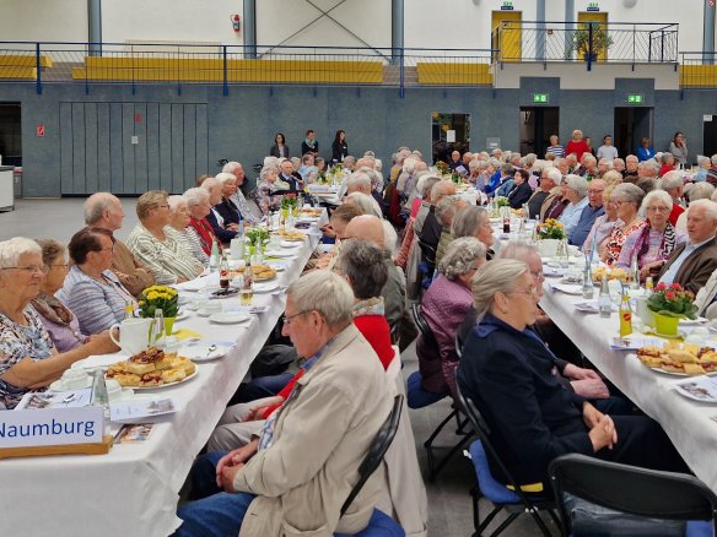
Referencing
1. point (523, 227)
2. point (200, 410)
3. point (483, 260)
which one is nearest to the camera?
point (200, 410)

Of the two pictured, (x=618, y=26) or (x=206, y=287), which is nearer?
(x=206, y=287)

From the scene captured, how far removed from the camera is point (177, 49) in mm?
23154

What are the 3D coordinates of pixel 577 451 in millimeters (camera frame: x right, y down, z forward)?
(756, 634, 3294)

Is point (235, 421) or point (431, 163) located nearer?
point (235, 421)

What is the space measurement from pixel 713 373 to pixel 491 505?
4.15 feet

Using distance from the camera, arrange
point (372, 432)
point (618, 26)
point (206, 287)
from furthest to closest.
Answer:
point (618, 26) → point (206, 287) → point (372, 432)

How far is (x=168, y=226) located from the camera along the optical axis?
7.08 metres

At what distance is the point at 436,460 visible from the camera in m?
4.95

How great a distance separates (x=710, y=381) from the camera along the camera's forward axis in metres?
3.44

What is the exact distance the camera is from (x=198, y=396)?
3436 millimetres

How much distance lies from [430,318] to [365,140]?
1830 cm

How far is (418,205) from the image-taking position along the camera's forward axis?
34.7ft

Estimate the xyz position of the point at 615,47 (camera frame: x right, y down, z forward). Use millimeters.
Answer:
(6299, -5433, 23328)

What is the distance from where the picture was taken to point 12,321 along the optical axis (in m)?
3.74

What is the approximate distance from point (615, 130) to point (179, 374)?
21.5 m

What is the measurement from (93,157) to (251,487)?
2063 cm

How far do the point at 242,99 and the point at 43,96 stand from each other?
14.4 ft

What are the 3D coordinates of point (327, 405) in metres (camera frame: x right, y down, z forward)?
(-0.09, 0.40, 2.81)

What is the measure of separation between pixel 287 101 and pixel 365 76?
1.88 meters

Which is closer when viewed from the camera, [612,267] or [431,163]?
[612,267]

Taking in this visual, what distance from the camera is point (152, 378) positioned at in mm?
3506

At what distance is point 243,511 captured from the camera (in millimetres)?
3018
